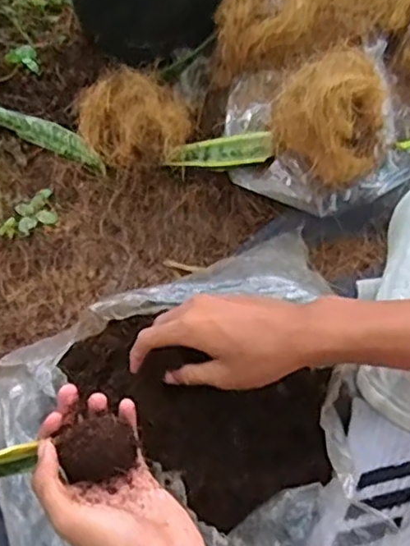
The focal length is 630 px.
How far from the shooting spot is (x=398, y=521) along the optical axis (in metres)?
0.498

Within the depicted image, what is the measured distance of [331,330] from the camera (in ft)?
1.516

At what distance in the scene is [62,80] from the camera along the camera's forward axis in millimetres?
768

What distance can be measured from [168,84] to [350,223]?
26.3 cm

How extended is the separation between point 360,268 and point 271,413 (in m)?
0.196

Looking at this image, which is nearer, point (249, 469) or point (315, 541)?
point (315, 541)

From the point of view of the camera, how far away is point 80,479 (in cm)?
48.1

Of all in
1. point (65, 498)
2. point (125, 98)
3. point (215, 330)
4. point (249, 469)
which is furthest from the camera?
point (125, 98)

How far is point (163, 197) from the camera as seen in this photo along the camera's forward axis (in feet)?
2.346

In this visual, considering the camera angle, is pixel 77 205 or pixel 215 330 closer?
pixel 215 330

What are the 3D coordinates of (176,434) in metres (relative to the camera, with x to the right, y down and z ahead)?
(-0.026, 0.147, 0.582)

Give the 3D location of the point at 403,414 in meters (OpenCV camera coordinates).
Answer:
(0.157, 0.111, 0.502)

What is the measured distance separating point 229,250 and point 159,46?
249 mm

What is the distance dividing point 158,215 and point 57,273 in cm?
12.7

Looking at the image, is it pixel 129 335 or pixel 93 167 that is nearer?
pixel 129 335

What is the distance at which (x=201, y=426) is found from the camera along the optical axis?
0.585 m

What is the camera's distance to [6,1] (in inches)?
32.59

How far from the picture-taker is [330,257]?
0.687m

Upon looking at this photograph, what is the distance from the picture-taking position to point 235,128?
2.258 feet

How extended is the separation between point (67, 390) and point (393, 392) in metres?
0.256

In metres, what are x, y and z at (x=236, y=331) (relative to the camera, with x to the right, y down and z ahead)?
(0.025, 0.046, 0.498)

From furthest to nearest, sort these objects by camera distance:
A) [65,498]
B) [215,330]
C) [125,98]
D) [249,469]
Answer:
[125,98] → [249,469] → [215,330] → [65,498]

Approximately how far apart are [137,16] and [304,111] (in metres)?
0.242
